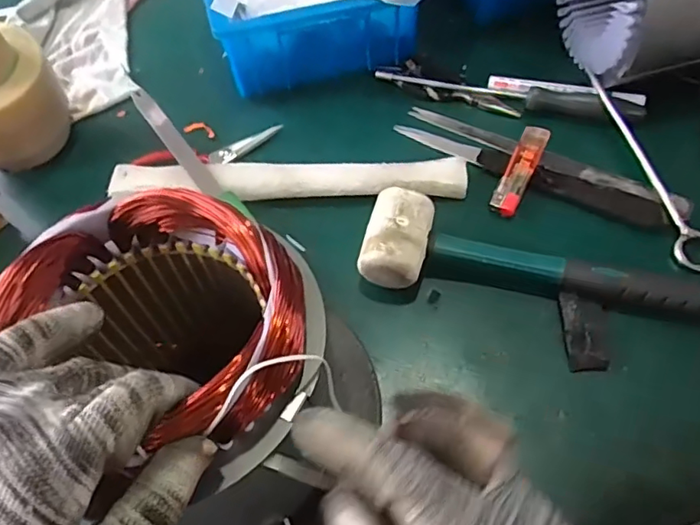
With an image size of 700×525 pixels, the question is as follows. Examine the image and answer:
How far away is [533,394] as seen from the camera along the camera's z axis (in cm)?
38.2

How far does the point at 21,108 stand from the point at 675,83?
0.580 meters

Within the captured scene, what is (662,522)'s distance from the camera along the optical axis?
327 mm

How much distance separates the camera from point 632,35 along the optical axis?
439mm

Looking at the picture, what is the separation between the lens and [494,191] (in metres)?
0.459

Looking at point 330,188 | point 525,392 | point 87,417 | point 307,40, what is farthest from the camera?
point 307,40

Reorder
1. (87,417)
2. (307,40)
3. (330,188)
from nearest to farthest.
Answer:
(87,417) → (330,188) → (307,40)

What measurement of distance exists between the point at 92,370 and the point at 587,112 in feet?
1.483

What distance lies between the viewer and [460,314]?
41.4cm

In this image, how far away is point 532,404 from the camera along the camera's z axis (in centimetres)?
37.9

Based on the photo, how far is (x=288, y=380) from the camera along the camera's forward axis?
24.0cm

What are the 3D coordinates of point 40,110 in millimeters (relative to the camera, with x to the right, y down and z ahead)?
(-269, -132, 488)

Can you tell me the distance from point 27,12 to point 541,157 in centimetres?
58.4

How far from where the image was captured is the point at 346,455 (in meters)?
0.177

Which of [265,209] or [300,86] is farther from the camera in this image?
[300,86]

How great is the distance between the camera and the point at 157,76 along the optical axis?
59.5 centimetres

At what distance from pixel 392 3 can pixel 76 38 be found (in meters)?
0.361

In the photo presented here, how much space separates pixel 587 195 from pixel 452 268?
0.126m

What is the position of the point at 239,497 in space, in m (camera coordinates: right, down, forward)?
(-0.068, 0.143, 0.340)

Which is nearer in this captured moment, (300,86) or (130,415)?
(130,415)

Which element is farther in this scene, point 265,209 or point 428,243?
point 265,209

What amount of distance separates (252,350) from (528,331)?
0.242 metres

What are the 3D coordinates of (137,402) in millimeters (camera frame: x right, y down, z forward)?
(-75, 50, 197)
